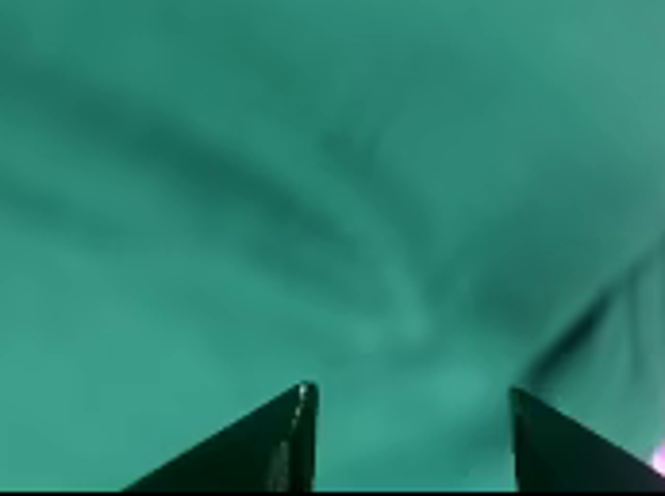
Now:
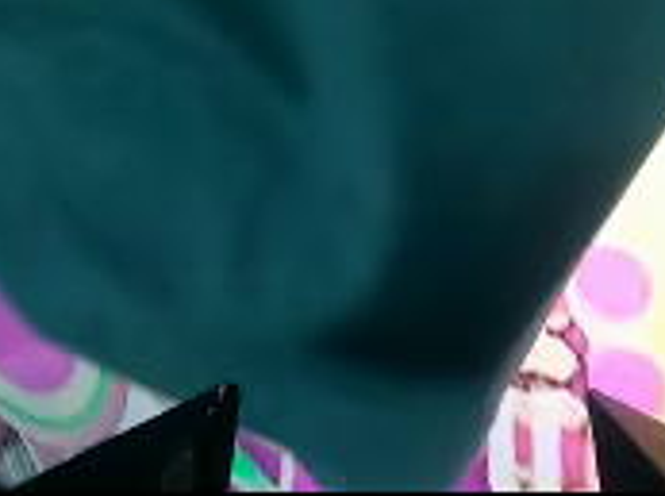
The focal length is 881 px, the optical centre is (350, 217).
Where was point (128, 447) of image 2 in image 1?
on the gripper
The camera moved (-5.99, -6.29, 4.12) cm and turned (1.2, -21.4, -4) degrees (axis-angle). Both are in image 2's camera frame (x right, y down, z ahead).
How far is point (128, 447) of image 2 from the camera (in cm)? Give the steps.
Same point in image 1: it moves with the camera, so can't triangulate
Depth ~ 15.1 cm
